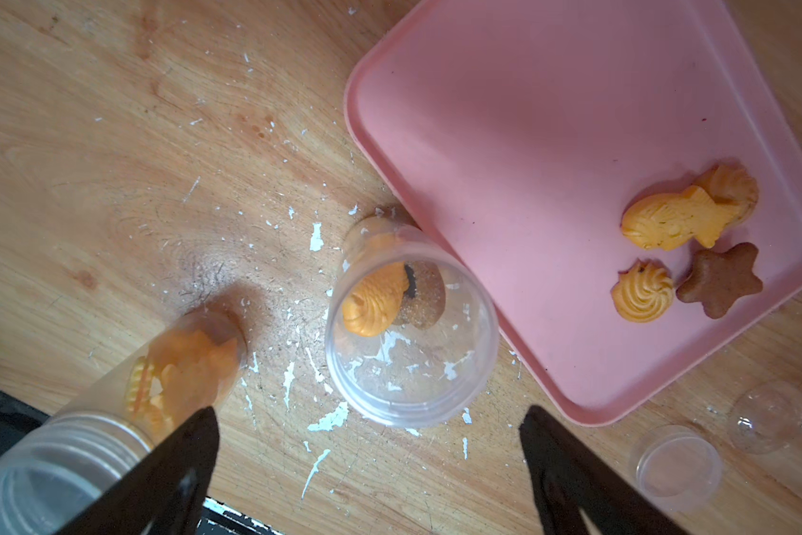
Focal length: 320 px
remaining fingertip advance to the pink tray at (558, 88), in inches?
The pink tray at (558, 88): 7 inches.
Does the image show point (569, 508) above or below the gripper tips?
In the image, point (569, 508) is below the gripper tips.
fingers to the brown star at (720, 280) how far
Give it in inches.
Roughly 11 inches.
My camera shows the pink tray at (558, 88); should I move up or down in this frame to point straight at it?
Up, toward the pink tray at (558, 88).
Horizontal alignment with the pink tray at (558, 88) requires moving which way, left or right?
Right.
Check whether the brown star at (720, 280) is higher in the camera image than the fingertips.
Yes.
